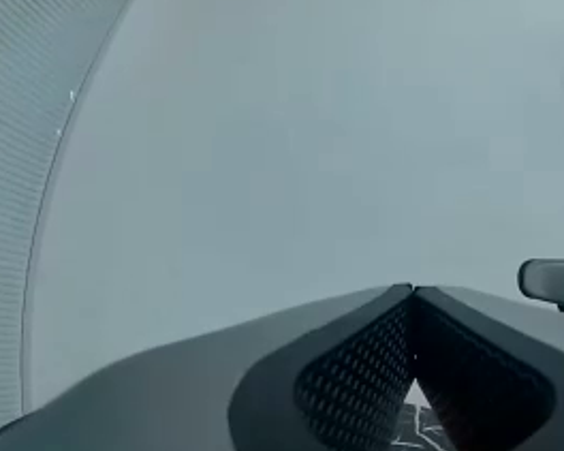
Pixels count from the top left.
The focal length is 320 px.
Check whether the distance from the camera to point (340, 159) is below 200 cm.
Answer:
yes
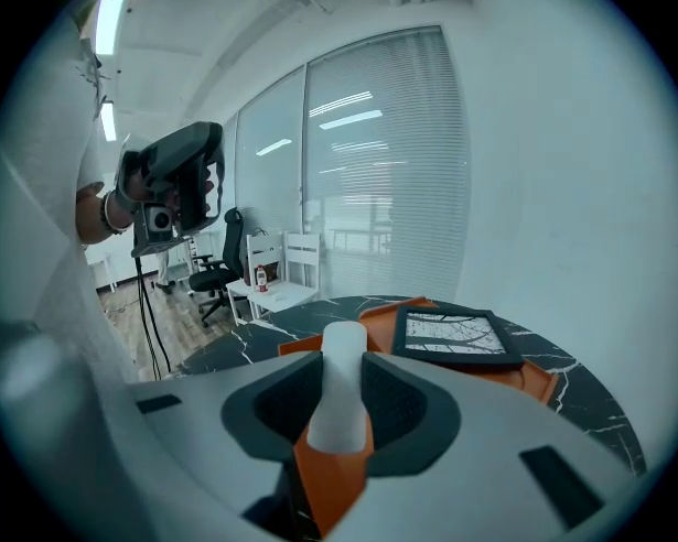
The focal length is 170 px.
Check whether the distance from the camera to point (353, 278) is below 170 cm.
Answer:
yes
